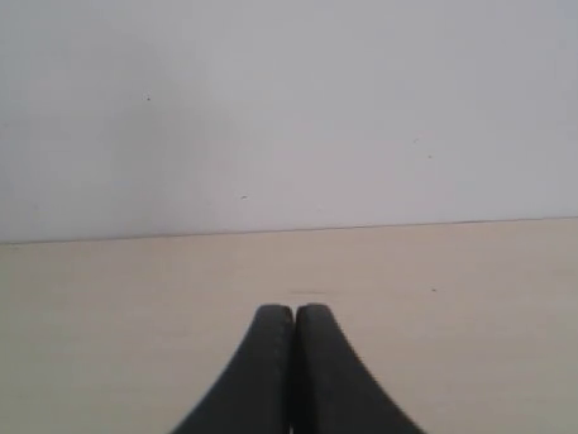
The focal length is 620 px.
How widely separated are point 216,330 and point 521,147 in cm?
36.7

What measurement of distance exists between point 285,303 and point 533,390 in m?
0.221

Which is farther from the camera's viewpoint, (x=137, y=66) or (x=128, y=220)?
(x=128, y=220)

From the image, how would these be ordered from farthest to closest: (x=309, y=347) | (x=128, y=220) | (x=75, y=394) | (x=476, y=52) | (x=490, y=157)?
(x=128, y=220) → (x=490, y=157) → (x=476, y=52) → (x=75, y=394) → (x=309, y=347)

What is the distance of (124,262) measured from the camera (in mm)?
677

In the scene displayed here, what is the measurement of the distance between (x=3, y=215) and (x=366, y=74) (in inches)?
17.86

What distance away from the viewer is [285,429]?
0.083 meters

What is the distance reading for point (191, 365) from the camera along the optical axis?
501 mm

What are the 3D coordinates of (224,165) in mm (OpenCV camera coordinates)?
(-72, -58, 689)

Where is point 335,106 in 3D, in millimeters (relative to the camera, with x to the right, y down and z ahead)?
(49, -116, 648)

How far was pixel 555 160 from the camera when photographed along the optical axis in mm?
656

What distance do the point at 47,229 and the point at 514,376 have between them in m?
0.541

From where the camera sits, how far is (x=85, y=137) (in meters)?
0.687

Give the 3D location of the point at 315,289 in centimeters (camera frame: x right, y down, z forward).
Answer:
(2.5, 6.8, 59.4)

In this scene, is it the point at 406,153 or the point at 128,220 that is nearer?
the point at 406,153

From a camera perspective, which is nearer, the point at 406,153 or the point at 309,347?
the point at 309,347

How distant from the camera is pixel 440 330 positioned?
0.516 metres

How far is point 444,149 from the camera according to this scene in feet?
2.166

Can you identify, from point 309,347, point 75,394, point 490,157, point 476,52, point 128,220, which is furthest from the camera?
point 128,220

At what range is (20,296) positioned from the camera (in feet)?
2.057

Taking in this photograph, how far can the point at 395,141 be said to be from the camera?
25.99 inches

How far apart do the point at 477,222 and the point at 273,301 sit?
265 mm

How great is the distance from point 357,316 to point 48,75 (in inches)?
16.09
